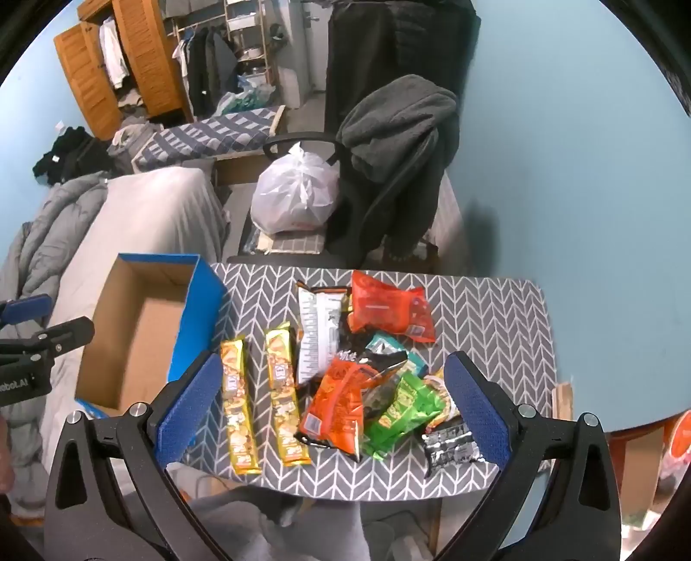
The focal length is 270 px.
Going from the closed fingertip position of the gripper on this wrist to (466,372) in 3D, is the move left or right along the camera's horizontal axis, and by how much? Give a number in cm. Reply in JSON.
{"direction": "right", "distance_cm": 5.0}

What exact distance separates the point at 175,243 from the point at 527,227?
4.113ft

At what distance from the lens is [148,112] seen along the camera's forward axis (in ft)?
5.40

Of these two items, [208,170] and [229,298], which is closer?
[229,298]

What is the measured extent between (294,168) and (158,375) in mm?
628

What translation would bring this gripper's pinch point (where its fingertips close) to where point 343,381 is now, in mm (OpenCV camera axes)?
(10, 85, 171)

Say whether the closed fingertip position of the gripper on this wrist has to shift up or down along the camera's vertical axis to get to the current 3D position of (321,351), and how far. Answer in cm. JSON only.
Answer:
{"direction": "down", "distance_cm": 6.4}

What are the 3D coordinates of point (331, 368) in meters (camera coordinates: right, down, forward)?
(-0.004, 0.117, 0.336)

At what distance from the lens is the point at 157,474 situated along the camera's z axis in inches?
1.67

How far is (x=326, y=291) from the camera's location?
16.05 inches

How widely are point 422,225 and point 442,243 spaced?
514mm

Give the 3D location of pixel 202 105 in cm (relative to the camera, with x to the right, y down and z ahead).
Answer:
(-109.1, -142.6, 165.2)

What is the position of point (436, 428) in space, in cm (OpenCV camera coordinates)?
(14.8, 21.6, 32.2)

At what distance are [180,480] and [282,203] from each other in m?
1.23

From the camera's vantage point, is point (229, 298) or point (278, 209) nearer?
point (229, 298)

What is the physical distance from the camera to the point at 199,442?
33.7 centimetres

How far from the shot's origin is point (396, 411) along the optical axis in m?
0.30

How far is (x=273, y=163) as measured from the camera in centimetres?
74.4

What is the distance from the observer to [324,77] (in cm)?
229.2

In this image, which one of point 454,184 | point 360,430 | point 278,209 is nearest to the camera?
point 360,430

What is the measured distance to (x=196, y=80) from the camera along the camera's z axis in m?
1.44

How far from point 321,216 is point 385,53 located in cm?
62.5

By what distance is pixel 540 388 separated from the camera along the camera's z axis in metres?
0.35

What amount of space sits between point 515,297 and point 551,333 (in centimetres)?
11.6

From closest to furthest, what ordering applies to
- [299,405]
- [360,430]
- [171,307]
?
[360,430] < [299,405] < [171,307]

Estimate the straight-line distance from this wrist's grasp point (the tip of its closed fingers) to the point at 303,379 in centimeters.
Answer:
25.8

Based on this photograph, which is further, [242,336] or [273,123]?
[273,123]
